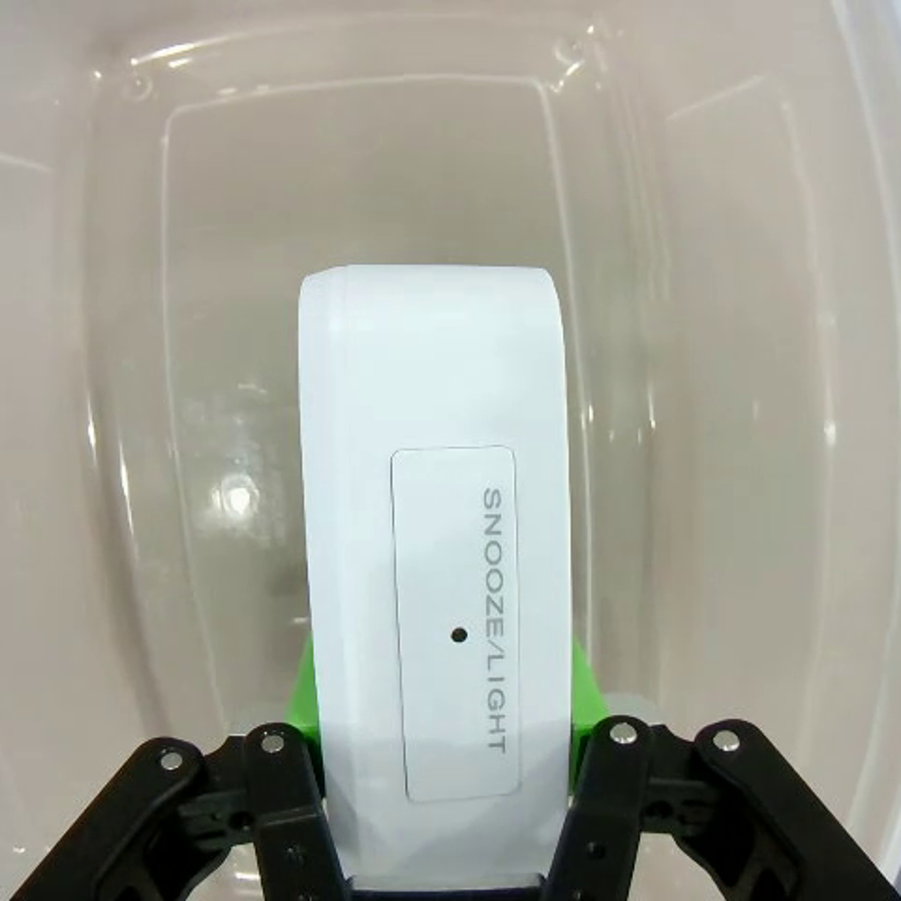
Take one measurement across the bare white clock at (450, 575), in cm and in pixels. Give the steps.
Real size: about 4.2 cm
Edges: (310, 580), (569, 571)
Size in pixels = sqrt((569 - 310)^2 + (580 - 571)^2) = 259 px
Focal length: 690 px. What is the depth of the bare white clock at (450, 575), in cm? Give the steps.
Distance from the camera = focal length * real size / size in pixels = 690 * 4.2 / 259 = 11.2 cm
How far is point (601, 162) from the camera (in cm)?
18.2
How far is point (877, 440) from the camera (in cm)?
11.4
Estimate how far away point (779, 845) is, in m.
0.08
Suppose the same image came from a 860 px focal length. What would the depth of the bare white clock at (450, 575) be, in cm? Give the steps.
Distance from the camera = focal length * real size / size in pixels = 860 * 4.2 / 259 = 13.9 cm
